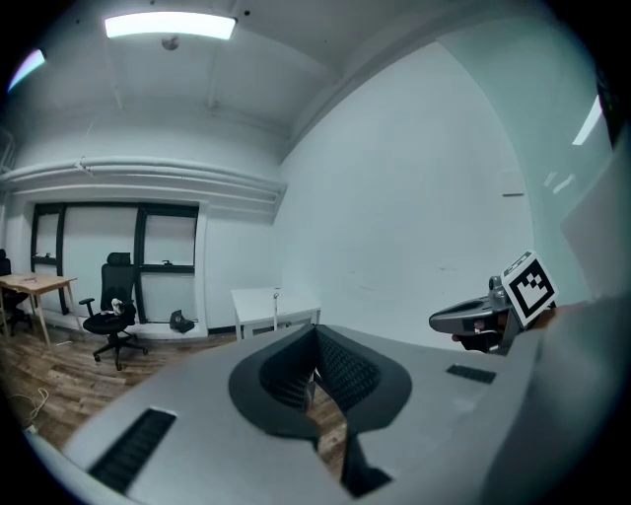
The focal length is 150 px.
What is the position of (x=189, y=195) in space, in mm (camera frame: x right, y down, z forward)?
(-1659, -744, 1571)

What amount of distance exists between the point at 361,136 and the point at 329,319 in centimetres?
133.7

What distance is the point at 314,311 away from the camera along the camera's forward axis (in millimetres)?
1128

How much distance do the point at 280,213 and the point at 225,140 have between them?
1389 millimetres

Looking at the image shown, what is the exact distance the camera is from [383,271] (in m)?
0.737

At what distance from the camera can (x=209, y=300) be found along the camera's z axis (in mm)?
1742

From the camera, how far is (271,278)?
219.2 cm

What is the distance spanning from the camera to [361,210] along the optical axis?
870mm

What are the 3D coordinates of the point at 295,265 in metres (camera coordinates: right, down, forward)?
(-0.207, 0.147, 1.549)

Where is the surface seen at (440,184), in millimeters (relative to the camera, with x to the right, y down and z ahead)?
(541, -290, 503)

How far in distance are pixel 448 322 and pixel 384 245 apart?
2.010 feet

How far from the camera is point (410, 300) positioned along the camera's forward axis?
60.5 centimetres

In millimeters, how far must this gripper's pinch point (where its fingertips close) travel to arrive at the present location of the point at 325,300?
1052

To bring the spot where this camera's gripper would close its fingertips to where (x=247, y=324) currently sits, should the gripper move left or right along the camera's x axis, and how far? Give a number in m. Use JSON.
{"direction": "left", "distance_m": 0.432}

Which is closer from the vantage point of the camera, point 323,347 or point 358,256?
point 323,347

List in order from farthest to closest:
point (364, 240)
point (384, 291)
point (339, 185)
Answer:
point (339, 185) > point (364, 240) > point (384, 291)

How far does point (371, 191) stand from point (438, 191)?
37.3cm

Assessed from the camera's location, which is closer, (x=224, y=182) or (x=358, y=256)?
(x=358, y=256)

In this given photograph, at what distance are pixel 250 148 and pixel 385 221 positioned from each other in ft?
7.398

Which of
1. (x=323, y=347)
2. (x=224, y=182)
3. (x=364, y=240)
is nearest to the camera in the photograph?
(x=323, y=347)

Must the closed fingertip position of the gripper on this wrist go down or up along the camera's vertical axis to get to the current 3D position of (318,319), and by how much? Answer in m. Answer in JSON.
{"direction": "down", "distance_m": 0.501}

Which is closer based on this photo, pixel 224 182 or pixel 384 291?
pixel 384 291

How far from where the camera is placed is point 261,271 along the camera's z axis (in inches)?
84.98

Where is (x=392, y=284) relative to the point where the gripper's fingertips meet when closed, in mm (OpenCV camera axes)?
(380, 110, 577)

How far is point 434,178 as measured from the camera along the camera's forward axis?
52.1 cm

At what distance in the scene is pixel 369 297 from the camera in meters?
0.795

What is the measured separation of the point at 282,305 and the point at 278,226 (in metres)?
1.195
